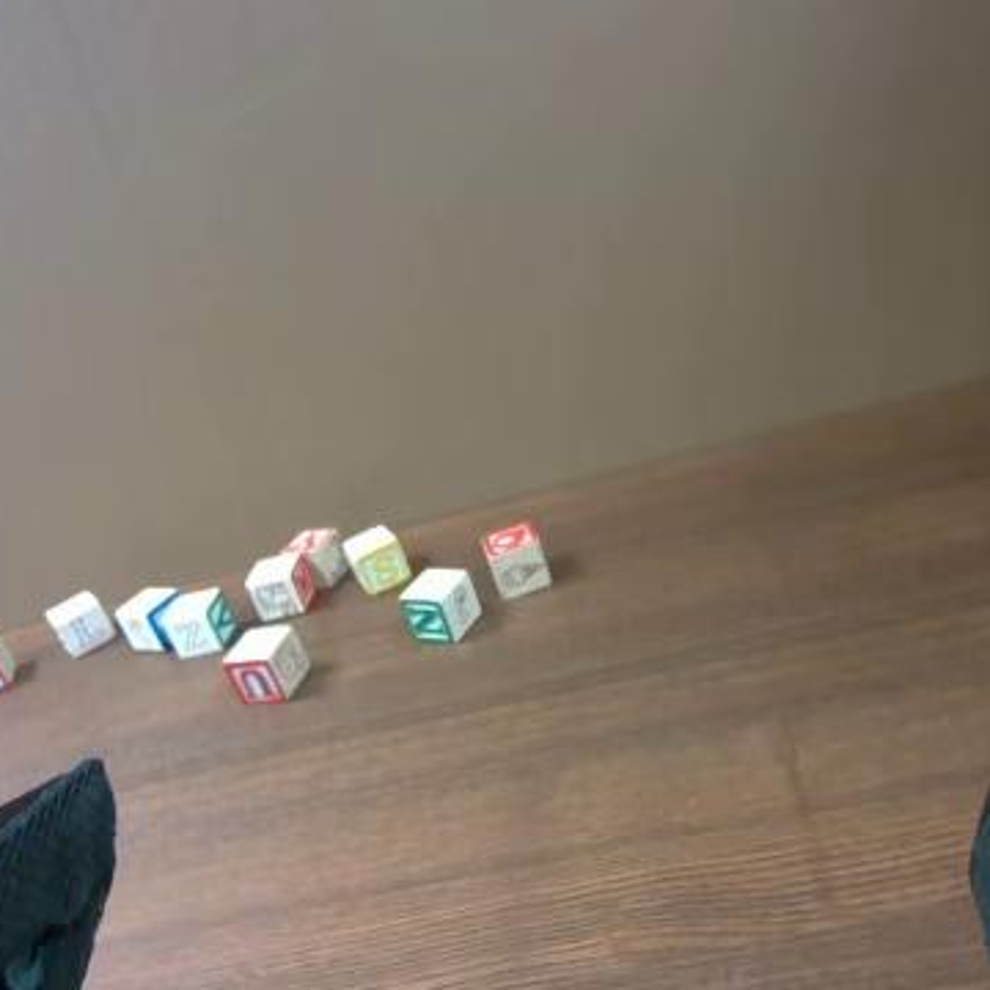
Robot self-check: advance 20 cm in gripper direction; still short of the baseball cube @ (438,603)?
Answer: Yes.
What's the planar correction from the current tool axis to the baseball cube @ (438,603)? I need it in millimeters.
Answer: left: 59, then down: 179
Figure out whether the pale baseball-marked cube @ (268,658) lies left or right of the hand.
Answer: left
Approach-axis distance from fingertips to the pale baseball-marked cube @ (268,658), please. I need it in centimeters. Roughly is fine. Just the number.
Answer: 32
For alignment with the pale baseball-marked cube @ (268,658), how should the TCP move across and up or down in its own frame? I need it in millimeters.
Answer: left: 147, then down: 202
